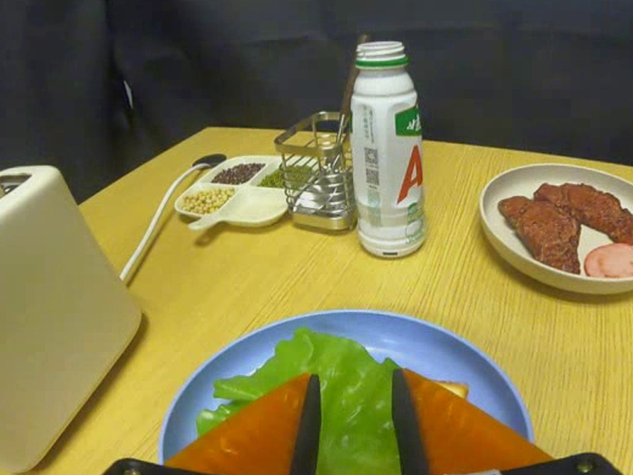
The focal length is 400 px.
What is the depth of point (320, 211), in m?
0.40
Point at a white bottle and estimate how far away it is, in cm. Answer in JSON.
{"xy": [388, 128], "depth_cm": 29.0}
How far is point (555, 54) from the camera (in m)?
0.50
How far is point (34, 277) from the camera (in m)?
0.19
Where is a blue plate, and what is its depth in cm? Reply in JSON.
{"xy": [399, 337], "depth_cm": 24.9}
